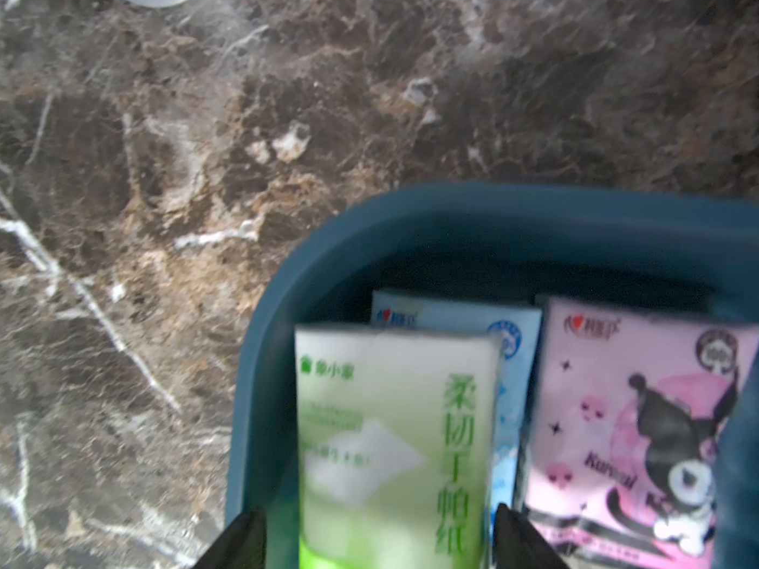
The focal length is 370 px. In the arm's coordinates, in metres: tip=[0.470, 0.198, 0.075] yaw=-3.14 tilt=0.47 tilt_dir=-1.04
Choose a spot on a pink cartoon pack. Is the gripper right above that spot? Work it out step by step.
Pink cartoon pack: pixel (641, 379)
Where the gripper would land: (376, 525)
Error right in the image ≈ 0.066 m
Error up in the image ≈ 0.036 m
Image right, in the arm's axes = (cos(yaw), sin(yaw)) = (cos(-3.14), sin(-3.14)) = (-1.000, -0.002)
Image up, in the arm's axes = (-sin(yaw), cos(yaw)) = (0.002, -1.000)
Move = error right × image right + error up × image up = 0.066 × (-1.000, -0.002) + 0.036 × (0.002, -1.000) = (-0.066, -0.036) m
Target = tip + move = (0.470, 0.198) + (-0.066, -0.036) = (0.404, 0.162) m
Distance to move = √((-0.066)² + (-0.036)²) = 0.075 m
Lined up (within 0.02 m)? 0.075 ≥ 0.02, so no
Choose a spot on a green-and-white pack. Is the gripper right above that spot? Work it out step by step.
Green-and-white pack: pixel (396, 393)
Where the gripper would land: (376, 525)
Error right in the image ≈ 0.006 m
Error up in the image ≈ 0.034 m
Image right, in the arm's axes = (cos(yaw), sin(yaw)) = (cos(-3.14), sin(-3.14)) = (-1.000, -0.002)
Image up, in the arm's axes = (-sin(yaw), cos(yaw)) = (0.002, -1.000)
Move = error right × image right + error up × image up = 0.006 × (-1.000, -0.002) + 0.034 × (0.002, -1.000) = (-0.006, -0.034) m
Target = tip + move = (0.470, 0.198) + (-0.006, -0.034) = (0.464, 0.164) m
Distance to move = √((-0.006)² + (-0.034)²) = 0.035 m
Lined up (within 0.02 m)? 0.035 ≥ 0.02, so no
